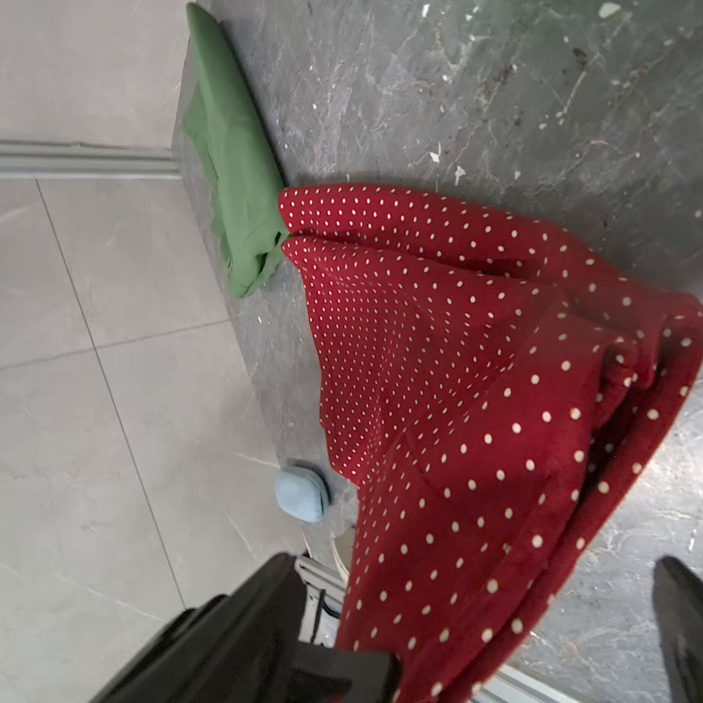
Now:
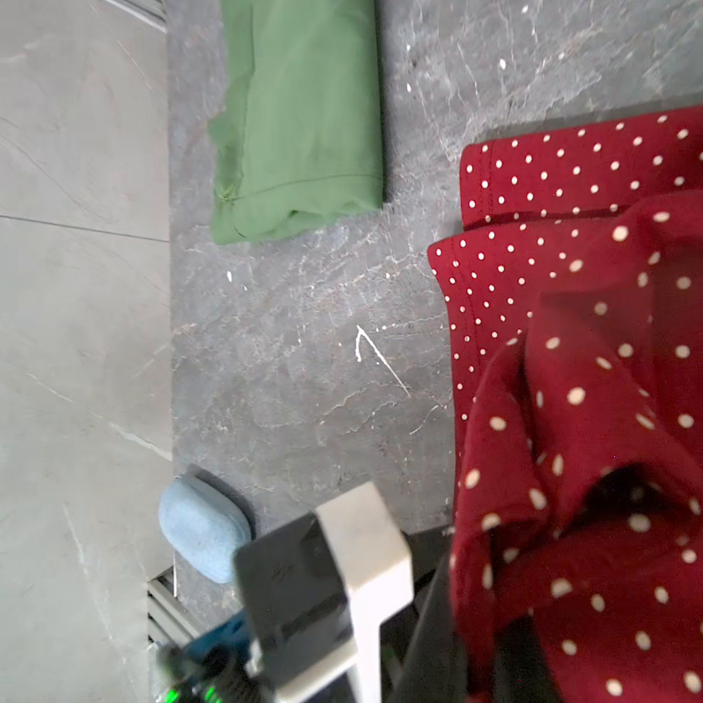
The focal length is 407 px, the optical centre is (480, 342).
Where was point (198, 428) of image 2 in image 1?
[282, 433]
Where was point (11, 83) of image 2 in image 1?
[113, 256]
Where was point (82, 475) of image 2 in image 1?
[232, 492]
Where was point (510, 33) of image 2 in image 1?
[311, 84]
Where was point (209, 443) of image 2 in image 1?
[289, 438]
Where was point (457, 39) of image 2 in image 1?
[293, 102]
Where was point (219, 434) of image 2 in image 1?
[291, 429]
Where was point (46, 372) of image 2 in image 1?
[188, 429]
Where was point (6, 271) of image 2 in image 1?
[147, 373]
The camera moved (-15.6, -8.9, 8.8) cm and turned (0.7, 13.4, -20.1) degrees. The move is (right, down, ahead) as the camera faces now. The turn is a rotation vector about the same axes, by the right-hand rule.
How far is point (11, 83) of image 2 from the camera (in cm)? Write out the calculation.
Match in image 1: (113, 256)
Lens distortion: small, but non-square pixels can throw off triangulation
Estimated depth ≈ 43.2 cm
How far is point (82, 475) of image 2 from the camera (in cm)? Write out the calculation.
Match in image 1: (232, 492)
Lens distortion: small, but non-square pixels can throw off triangulation
Estimated depth ≈ 48.9 cm
